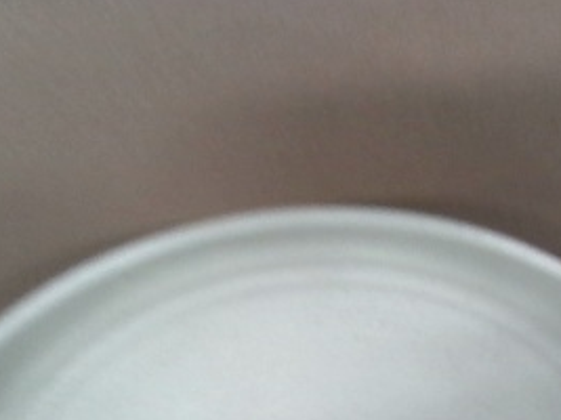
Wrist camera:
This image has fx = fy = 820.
1. Estimate the camera's range to the spot at x=251, y=59.
172 mm
2. camera to the spot at x=225, y=282 distance pls
172 mm
3. What's the distance from my viewpoint to the spot at x=57, y=391?
178 mm
4. camera to the spot at x=7, y=101 distance pls
175 mm
5. how far away is the spot at x=538, y=70 from the camera in this shot
170 mm
6. Is the spot at x=496, y=221 at less than 350 mm from the camera?
Yes
7. What's the z-distance of the spot at x=425, y=244 from the camera?
164 mm
